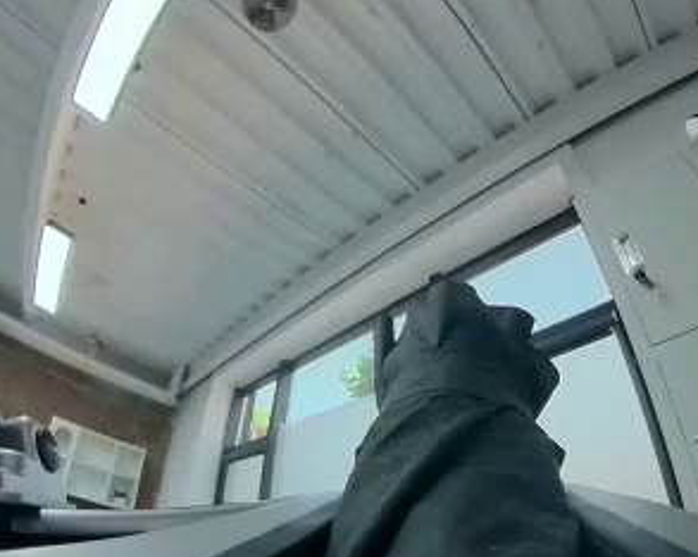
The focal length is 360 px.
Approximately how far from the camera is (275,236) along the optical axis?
247.9 cm

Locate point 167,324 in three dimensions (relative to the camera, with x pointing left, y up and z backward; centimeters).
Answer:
(176.6, -42.4, -351.1)

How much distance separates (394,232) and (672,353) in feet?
5.537

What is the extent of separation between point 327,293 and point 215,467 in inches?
84.50

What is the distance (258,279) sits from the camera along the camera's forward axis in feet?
9.344

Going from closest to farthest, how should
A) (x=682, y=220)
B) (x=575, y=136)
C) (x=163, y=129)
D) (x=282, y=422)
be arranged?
(x=682, y=220) → (x=575, y=136) → (x=163, y=129) → (x=282, y=422)

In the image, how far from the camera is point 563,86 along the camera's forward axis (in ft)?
4.713

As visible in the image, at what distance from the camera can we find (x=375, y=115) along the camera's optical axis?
68.61 inches

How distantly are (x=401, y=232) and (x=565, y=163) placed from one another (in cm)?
96.6

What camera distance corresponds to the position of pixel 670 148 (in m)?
0.597

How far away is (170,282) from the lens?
9.782ft

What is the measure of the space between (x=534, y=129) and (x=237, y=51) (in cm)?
145.1

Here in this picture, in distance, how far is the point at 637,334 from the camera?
501 millimetres

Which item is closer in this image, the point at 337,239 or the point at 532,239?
the point at 532,239

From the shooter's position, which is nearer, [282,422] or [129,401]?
[282,422]

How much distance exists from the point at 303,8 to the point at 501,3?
0.834 metres

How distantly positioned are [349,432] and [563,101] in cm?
225.0

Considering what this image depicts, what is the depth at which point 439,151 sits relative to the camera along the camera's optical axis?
6.036 feet

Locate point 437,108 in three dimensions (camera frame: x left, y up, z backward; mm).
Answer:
(-397, 849, -1662)

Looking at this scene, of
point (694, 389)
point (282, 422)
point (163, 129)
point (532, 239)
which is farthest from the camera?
point (282, 422)

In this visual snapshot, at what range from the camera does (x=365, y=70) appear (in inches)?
62.06

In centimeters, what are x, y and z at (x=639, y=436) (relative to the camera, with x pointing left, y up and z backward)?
(-96.7, -55.7, -89.8)

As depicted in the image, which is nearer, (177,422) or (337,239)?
(337,239)
